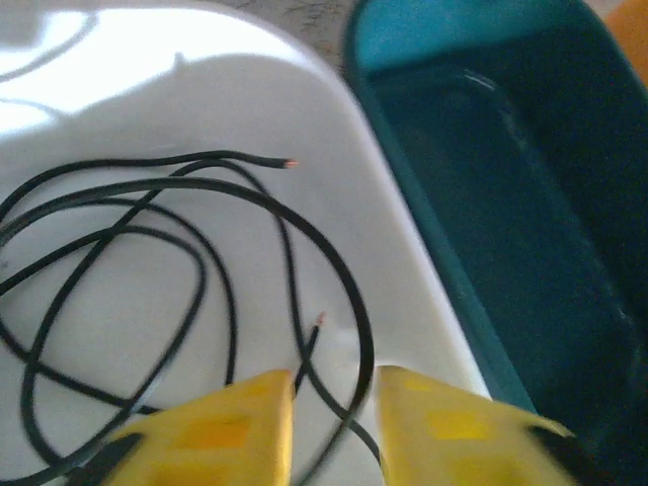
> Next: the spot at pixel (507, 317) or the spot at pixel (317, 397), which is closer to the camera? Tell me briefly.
It looks like the spot at pixel (317, 397) is nearer.
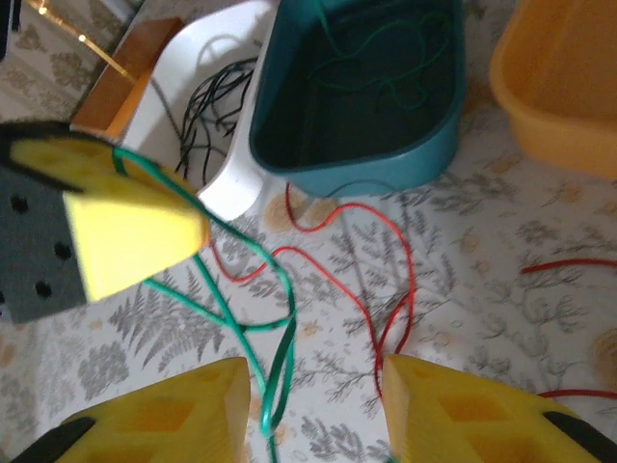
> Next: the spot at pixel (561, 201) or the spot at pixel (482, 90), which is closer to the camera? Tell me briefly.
It looks like the spot at pixel (561, 201) is nearer.
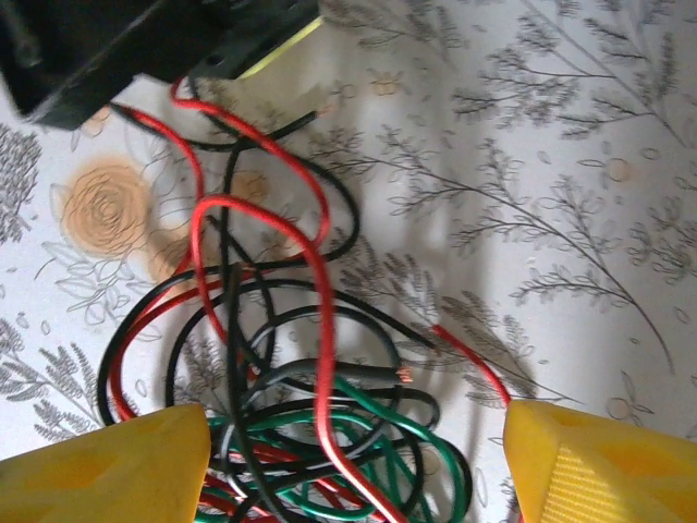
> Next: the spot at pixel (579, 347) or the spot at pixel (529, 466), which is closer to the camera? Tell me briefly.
It looks like the spot at pixel (529, 466) is nearer.
